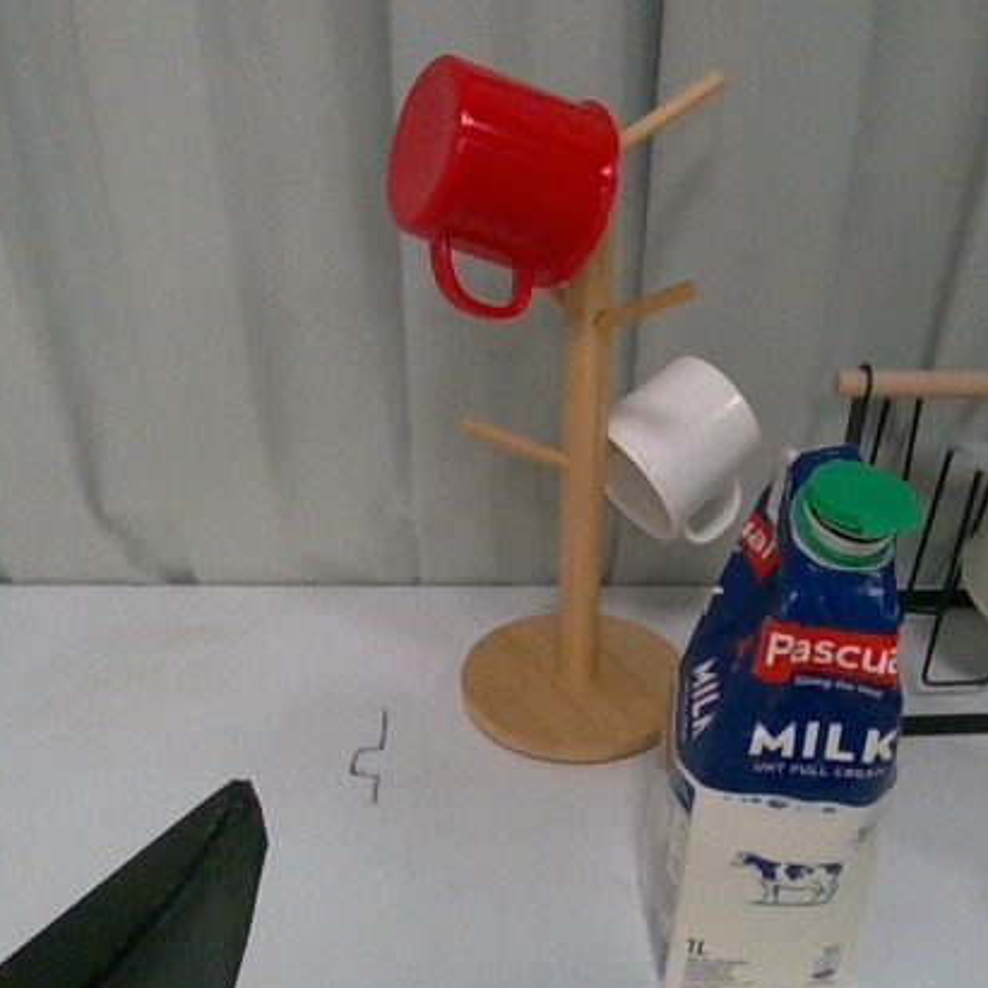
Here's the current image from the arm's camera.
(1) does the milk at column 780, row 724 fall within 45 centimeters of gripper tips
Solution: Yes
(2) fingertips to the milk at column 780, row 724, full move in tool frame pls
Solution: 6.2 centimeters right; 11.3 centimeters down; 15.7 centimeters forward
